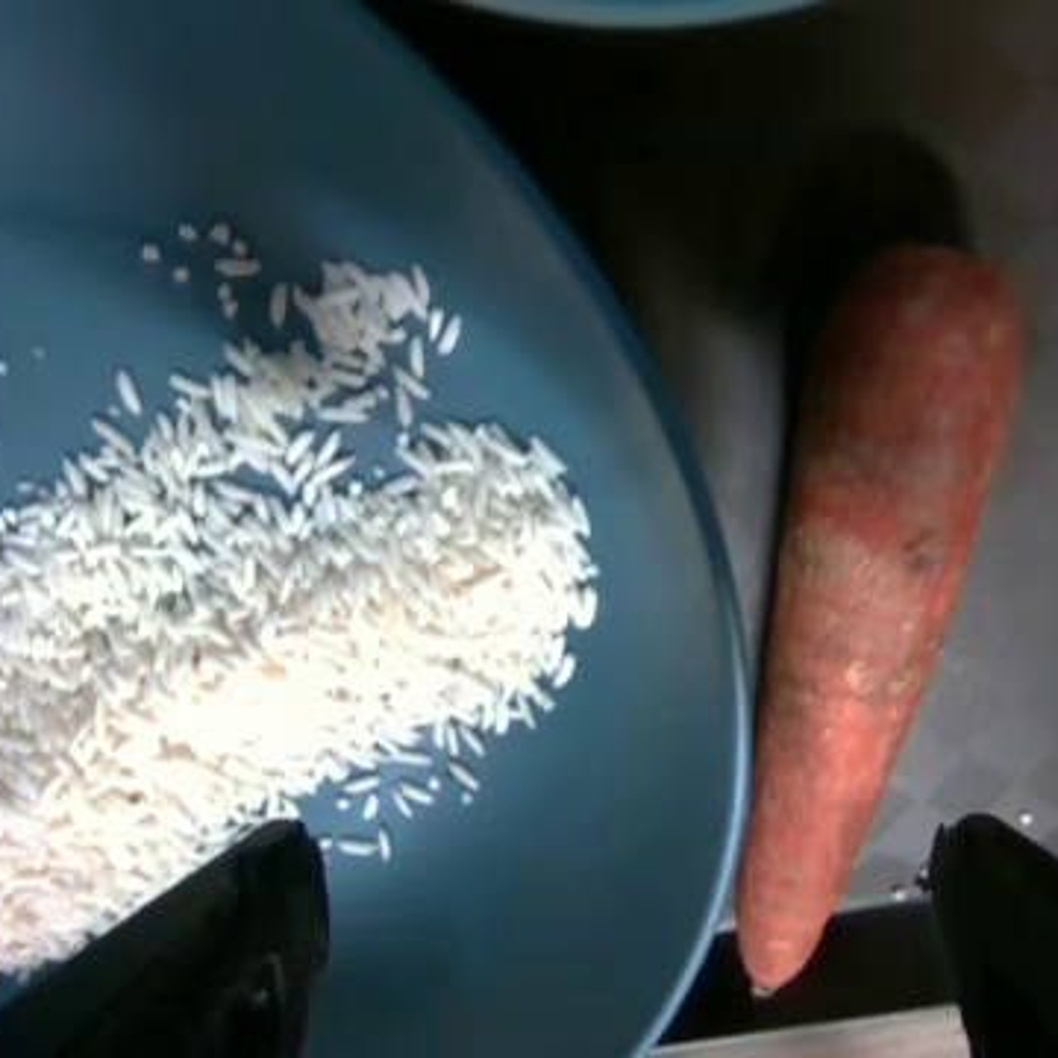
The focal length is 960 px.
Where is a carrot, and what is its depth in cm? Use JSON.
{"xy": [912, 392], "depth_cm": 11.3}
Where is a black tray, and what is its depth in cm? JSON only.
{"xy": [1030, 130], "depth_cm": 12.5}
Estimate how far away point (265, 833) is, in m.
0.088
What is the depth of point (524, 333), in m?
0.121
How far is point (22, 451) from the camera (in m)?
0.139
